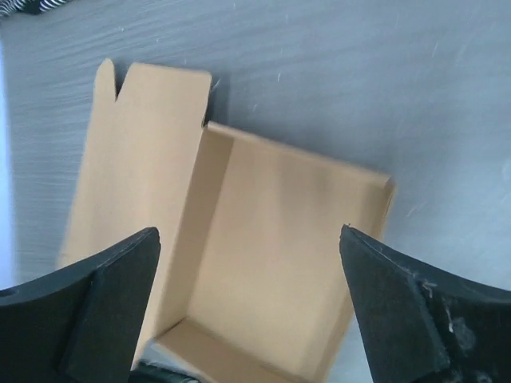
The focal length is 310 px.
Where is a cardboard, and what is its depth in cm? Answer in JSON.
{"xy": [251, 306], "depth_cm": 37.6}
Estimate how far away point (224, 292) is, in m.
0.389
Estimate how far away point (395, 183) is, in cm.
30.8
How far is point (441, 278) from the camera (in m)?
0.083
